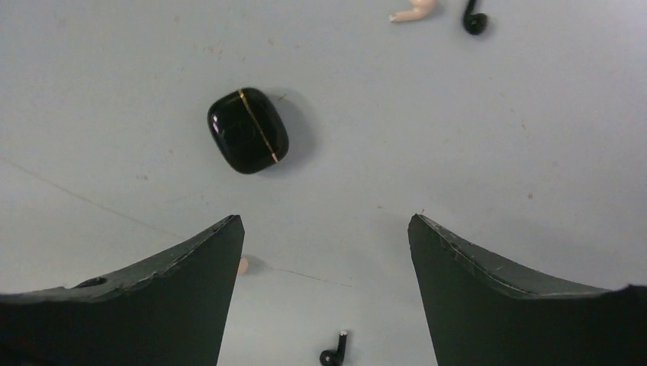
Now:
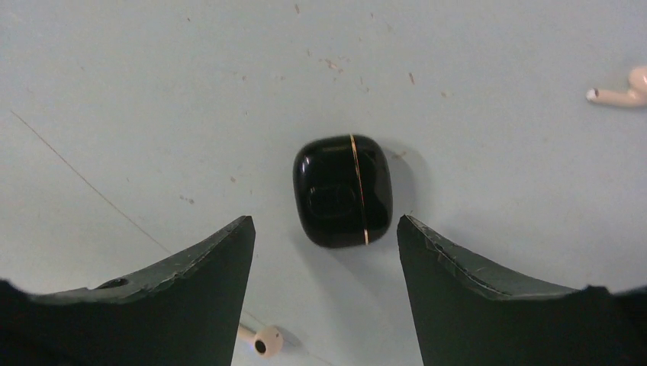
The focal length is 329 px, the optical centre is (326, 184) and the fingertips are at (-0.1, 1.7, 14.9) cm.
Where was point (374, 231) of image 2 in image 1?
[278, 152]
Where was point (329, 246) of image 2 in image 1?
[253, 172]
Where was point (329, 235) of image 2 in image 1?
[251, 166]
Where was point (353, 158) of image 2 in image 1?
[243, 102]
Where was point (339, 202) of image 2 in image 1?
[244, 132]
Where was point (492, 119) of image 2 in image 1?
[336, 53]
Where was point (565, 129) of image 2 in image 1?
[387, 44]
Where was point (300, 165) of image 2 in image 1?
[211, 122]
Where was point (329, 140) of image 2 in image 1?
[225, 97]
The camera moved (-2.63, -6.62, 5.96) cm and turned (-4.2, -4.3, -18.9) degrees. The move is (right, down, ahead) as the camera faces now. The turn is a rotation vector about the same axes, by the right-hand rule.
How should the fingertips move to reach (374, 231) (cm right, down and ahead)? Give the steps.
Same point in image 1: (278, 152)
Lens distortion: small
Corrected for the turn = (278, 152) rotated by (4.2, 4.3, 18.9) degrees = (319, 118)
Disparity in y = 118 - 231 = -113 px
Pixels from centre = 118 - 184 = -66 px
Depth = (focal length * move down - pixels from centre * move ahead) / disparity = (329 * (-6.62) - (-66) * 5.96) / (-113) = (-2177.98 - (-393.36)) / (-113) = -1784.62 / (-113) = 15.8 cm
Right of the camera = (x - centre x) * depth / focal length = (374 - 326) * 15.8 / 329 = 2.3 cm
Down from the camera = (y - centre y) * depth / focal length = (231 - 184) * 15.8 / 329 = 2.3 cm
From the fingertips = (right, down, depth) - fingertips = (2.3, 2.3, 15.8) - (-0.1, 1.7, 14.9) = (2.4, 0.6, 0.9) cm
If I closed now, would that point be between the fingertips? maybe
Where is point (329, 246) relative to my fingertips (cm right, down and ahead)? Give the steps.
Same point in image 1: (253, 172)
Lens distortion: small
Corrected for the turn = (253, 172) rotated by (4.2, 4.3, 18.9) degrees = (289, 130)
Disparity in y = 130 - 246 = -116 px
Pixels from centre = 130 - 184 = -54 px
Depth = (focal length * move down - pixels from centre * move ahead) / disparity = (329 * (-6.62) - (-54) * 5.96) / (-116) = (-2177.98 - (-321.84)) / (-116) = -1856.14 / (-116) = 16.0 cm
Right of the camera = (x - centre x) * depth / focal length = (329 - 326) * 16.0 / 329 = 0.1 cm
Down from the camera = (y - centre y) * depth / focal length = (246 - 184) * 16.0 / 329 = 3.0 cm
From the fingertips = (right, down, depth) - fingertips = (0.1, 3.0, 16.0) - (-0.1, 1.7, 14.9) = (0.2, 1.3, 1.1) cm
If I closed now, would that point be between the fingertips? maybe
